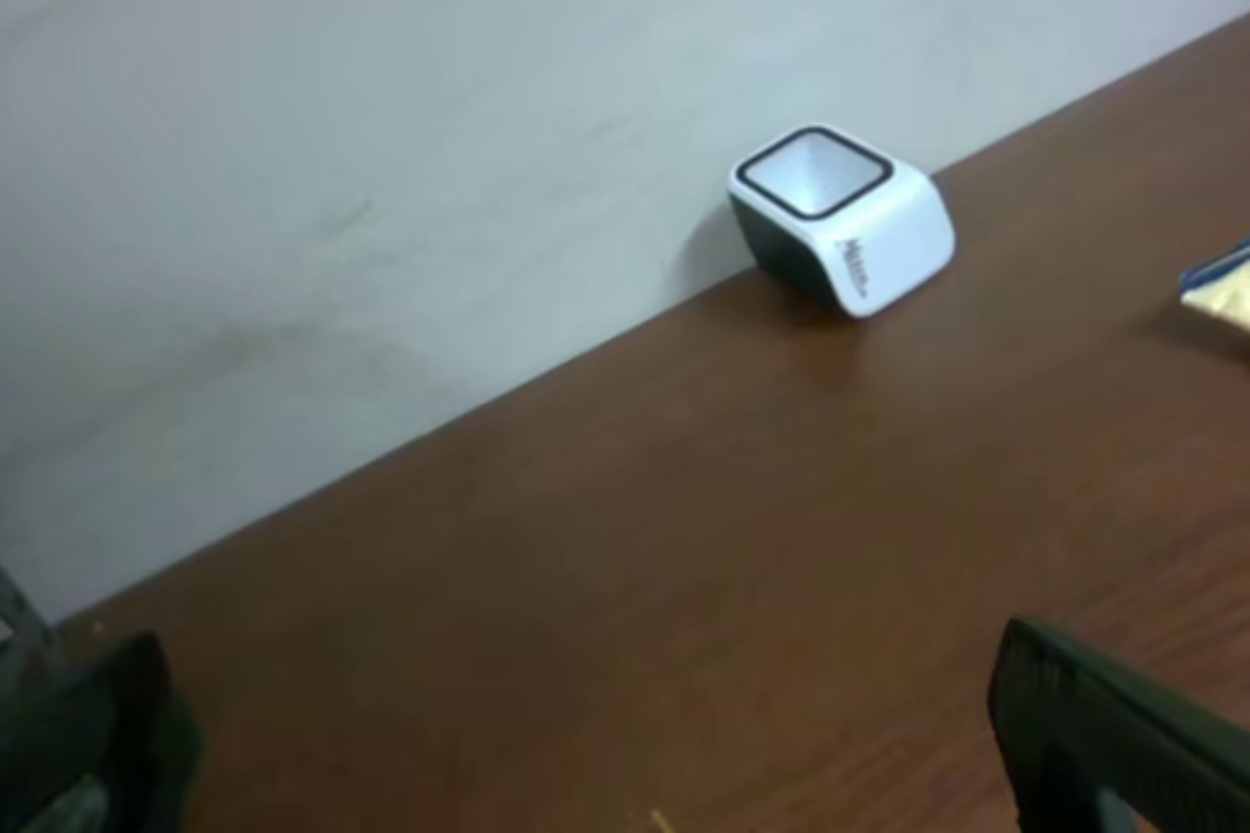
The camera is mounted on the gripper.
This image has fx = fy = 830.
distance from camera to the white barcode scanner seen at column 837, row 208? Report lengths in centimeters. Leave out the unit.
50.9

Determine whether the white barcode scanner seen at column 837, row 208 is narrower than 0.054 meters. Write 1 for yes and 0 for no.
0

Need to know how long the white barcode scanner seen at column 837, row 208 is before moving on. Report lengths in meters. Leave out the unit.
0.148

